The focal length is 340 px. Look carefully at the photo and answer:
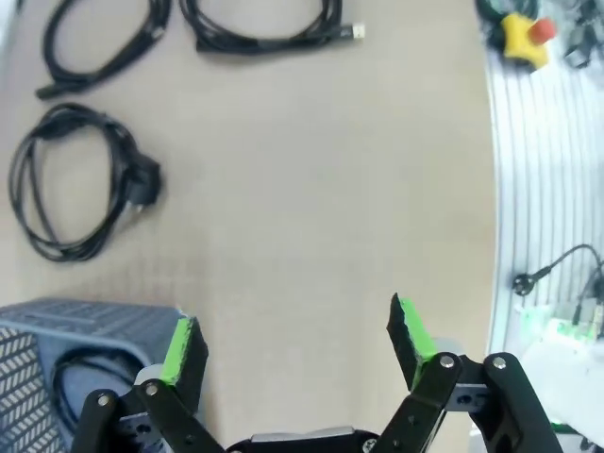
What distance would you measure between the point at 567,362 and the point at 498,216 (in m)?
0.257

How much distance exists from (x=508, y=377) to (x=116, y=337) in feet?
0.673

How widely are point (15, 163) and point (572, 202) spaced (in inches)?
31.89

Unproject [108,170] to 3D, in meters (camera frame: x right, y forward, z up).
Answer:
(-0.192, 0.299, 0.060)

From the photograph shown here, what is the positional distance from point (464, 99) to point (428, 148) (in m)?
0.074

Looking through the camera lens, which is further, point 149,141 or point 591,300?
point 591,300

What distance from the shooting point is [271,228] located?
0.309 m

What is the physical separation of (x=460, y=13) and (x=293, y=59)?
0.209m

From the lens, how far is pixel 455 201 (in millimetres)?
316

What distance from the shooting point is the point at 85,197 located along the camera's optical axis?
29.9 centimetres

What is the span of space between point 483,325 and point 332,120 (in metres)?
0.263

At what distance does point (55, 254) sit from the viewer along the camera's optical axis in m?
0.297

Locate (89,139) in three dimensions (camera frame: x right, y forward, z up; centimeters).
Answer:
(-21.9, 29.7, 9.5)

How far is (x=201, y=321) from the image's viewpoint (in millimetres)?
309

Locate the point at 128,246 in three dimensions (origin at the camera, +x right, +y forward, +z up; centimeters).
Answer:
(-16.8, 30.4, -1.5)

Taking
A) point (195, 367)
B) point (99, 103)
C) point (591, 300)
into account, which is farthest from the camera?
point (591, 300)

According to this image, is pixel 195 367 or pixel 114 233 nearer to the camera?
pixel 195 367

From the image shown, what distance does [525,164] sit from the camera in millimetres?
463

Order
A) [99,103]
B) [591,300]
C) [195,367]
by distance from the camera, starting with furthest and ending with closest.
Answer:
[591,300] > [99,103] > [195,367]

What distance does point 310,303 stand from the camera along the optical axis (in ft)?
1.025

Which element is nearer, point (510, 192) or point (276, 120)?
point (276, 120)

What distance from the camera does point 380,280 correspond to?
1.032 ft

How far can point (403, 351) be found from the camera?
0.121 m
